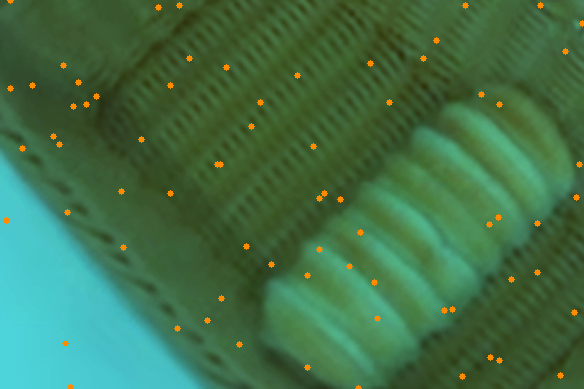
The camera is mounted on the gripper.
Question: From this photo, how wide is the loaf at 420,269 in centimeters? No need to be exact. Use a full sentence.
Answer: A gripper closing on the loaf at 420,269 needs an opening of about 6 cm.

